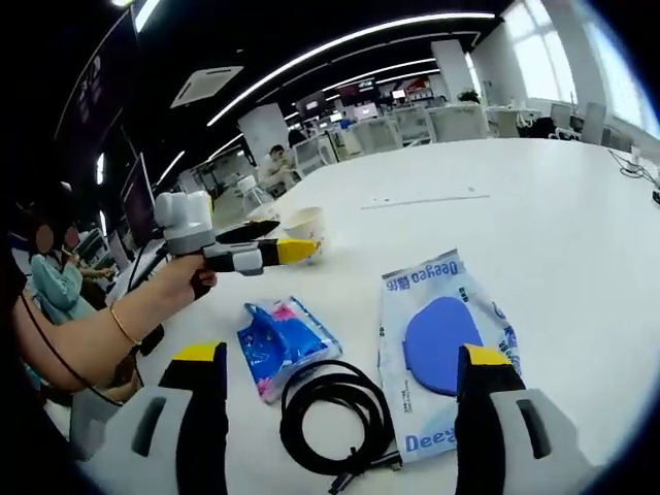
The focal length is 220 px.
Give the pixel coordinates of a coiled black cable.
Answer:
(333, 416)

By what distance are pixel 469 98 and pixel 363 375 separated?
3.007 meters

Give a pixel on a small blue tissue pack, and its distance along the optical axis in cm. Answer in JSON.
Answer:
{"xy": [278, 341], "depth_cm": 22.9}

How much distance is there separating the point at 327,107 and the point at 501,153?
3193 mm

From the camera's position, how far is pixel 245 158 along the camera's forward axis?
505.2cm

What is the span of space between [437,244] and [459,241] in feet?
0.114

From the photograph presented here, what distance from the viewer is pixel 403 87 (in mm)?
4635

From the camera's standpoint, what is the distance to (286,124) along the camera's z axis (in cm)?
519.4

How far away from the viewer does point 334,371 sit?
0.201 meters

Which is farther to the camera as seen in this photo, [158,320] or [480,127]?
[480,127]

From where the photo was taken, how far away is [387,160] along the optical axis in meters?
0.806

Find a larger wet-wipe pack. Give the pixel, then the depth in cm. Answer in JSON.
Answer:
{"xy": [437, 345], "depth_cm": 17.1}

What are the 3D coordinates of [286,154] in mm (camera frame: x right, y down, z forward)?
(-808, -1491, 3022)

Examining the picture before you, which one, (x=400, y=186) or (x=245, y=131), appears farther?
(x=245, y=131)

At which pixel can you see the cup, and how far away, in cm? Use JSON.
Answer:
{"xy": [304, 225], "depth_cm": 33.2}

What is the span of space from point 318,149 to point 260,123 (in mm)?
3411

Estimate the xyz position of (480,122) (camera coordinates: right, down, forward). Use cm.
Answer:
(117.4, -108.1, 129.1)

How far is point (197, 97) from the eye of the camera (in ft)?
7.523

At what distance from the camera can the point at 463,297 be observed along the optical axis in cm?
20.5

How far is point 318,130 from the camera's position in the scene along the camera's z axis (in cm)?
322.5

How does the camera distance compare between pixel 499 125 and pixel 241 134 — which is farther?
pixel 241 134
